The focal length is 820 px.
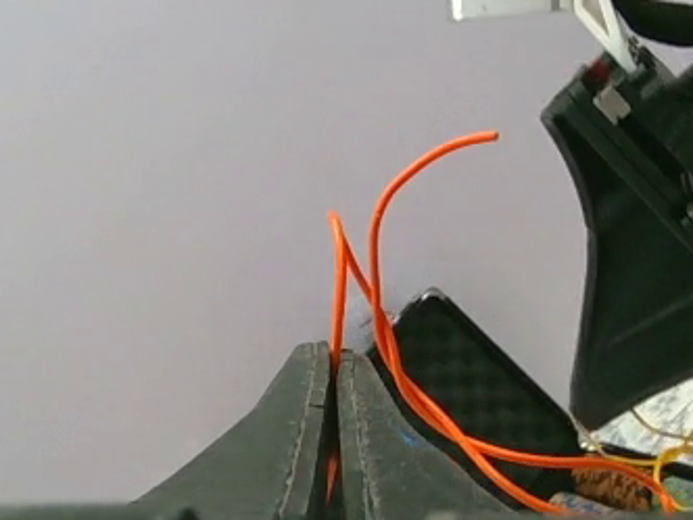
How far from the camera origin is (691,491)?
0.610 metres

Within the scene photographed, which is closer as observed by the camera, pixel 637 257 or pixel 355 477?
pixel 355 477

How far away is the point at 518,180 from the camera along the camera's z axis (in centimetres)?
82.8

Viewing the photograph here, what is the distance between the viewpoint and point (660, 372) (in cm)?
28.2

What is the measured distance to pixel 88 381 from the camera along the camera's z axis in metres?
0.663

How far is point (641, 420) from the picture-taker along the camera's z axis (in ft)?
2.508

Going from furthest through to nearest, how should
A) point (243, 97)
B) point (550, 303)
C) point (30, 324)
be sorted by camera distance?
point (550, 303), point (243, 97), point (30, 324)

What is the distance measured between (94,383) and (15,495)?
10.5cm

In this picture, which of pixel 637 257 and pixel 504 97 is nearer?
pixel 637 257

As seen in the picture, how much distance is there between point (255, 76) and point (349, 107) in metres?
0.092

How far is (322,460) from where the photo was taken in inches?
3.73

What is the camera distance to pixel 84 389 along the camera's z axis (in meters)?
0.661

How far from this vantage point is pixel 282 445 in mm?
95

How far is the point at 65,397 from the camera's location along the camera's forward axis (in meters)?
0.655

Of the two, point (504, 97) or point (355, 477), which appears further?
point (504, 97)

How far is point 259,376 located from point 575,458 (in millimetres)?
298

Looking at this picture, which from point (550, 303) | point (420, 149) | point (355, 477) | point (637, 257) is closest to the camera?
point (355, 477)

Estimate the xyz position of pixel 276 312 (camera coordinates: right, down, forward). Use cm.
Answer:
(-6.2, 4.6, 72.7)

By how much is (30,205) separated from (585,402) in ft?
1.643

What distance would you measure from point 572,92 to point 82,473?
0.544 meters

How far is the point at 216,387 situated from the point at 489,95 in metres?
0.392

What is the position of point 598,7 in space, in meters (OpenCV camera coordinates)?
(0.075, -0.076, 0.245)

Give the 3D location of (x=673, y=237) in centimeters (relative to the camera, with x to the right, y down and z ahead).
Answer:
(10.4, -0.7, 25.9)
